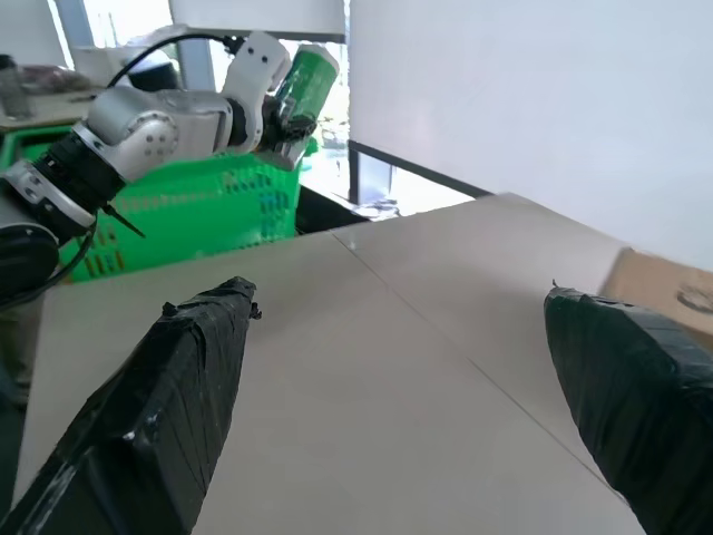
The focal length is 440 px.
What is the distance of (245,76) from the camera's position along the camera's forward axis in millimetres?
384

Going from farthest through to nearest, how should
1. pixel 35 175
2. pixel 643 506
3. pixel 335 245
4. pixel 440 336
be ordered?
pixel 335 245 > pixel 440 336 > pixel 35 175 > pixel 643 506

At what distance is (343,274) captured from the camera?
54.7 cm

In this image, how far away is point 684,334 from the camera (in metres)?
0.07

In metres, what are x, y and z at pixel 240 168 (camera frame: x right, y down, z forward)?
(-0.163, -0.145, 0.648)

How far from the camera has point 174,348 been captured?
2.63 inches

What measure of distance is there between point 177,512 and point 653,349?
0.07 m

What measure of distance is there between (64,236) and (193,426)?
328mm

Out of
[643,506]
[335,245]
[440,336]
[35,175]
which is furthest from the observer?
[335,245]

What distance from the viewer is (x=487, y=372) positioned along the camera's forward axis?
394 mm

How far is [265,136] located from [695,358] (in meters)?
0.41

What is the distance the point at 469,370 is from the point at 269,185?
43.7cm

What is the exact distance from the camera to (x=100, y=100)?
32.4cm

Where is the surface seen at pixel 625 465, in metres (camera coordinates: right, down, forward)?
(0.046, 0.033, 0.072)

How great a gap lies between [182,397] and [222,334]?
1.9cm

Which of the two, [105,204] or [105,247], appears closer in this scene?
[105,204]

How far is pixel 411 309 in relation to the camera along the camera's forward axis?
483mm

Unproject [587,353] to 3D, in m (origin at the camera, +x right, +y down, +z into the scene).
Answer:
(0.045, 0.016, 0.082)

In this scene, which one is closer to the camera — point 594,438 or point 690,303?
point 594,438

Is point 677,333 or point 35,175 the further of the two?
point 35,175

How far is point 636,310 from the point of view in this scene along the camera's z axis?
78 millimetres

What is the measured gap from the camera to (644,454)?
0.07 metres

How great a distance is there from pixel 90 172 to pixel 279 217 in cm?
41.7
